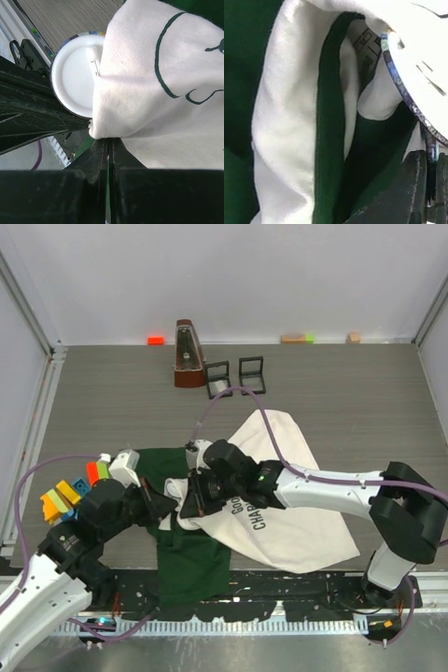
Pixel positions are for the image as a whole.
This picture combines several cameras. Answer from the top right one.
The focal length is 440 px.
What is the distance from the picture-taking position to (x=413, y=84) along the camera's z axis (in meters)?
0.129

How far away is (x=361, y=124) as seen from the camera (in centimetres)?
18.8

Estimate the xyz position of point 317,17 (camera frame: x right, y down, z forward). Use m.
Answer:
(-0.005, -0.032, 0.156)

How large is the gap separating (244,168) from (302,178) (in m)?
0.047

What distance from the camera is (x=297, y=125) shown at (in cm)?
18.0

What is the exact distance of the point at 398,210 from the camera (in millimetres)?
94

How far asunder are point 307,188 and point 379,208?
0.095 m

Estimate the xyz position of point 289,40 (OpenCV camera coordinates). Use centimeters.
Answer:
(-1.5, -2.4, 15.8)

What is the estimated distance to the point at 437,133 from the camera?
5.19 inches

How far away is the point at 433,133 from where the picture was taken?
5.18 inches

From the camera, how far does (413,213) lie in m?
0.097

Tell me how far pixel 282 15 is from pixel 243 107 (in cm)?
9.6

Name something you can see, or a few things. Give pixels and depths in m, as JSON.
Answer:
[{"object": "brooch", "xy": [417, 90], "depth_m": 0.129}]

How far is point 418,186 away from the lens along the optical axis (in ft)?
0.361
